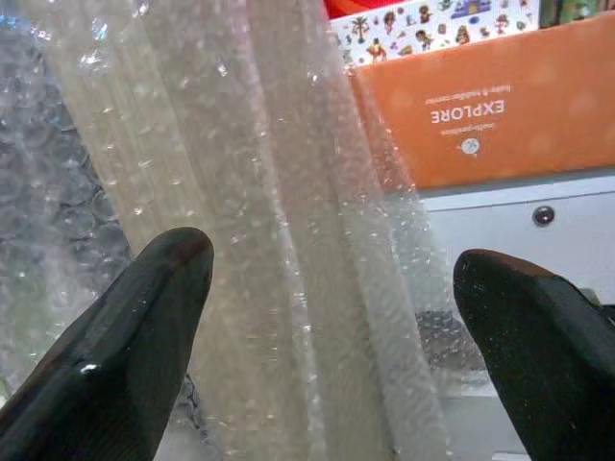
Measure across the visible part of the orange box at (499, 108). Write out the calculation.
True size ≈ 13.7 cm
Edges: (486, 43), (515, 178)
Apparent size = √((515 - 486)² + (178 - 43)²) = 138 px
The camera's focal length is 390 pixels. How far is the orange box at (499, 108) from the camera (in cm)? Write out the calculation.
Distance from the camera = focal length × true size / apparent size = 390 × 13.7 / 138 = 38.7 cm
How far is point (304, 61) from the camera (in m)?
0.295
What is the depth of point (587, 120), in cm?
36.4
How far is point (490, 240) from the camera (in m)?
0.447
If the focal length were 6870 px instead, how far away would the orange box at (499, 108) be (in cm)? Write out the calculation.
Distance from the camera = focal length × true size / apparent size = 6870 × 13.7 / 138 = 682.0 cm
